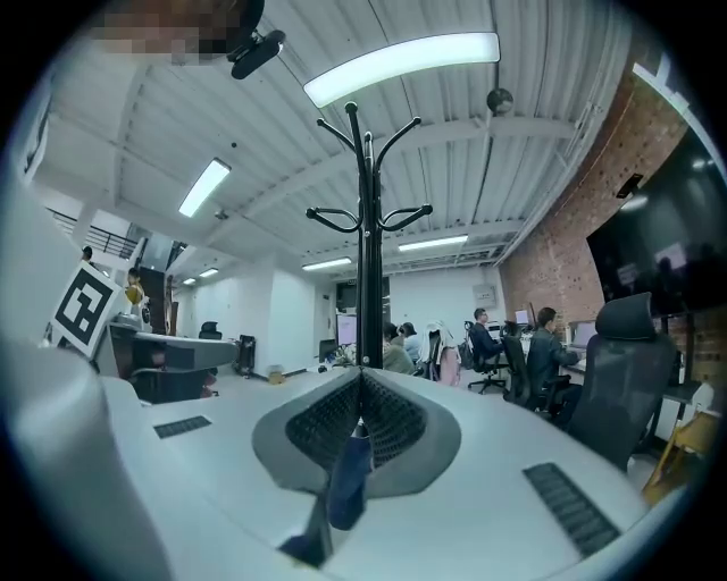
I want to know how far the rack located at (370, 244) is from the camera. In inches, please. 13.7 inches
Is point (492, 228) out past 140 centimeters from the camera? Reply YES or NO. YES
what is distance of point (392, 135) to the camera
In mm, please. 1332 millimeters
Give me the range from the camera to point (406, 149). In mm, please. 1310 millimeters
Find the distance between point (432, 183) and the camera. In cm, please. 195.3 centimeters
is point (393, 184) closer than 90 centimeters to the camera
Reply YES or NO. NO
